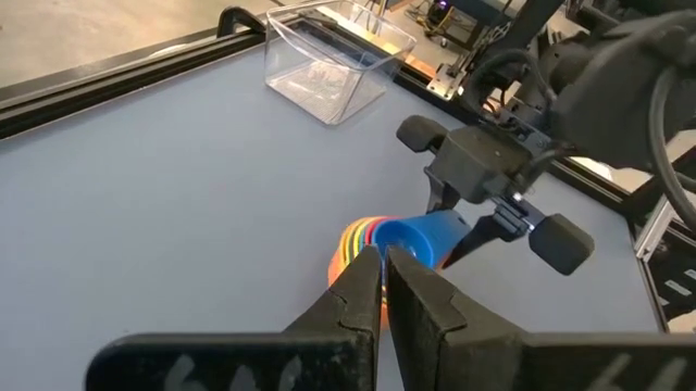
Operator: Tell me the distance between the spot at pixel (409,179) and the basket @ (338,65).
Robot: 17.5 cm
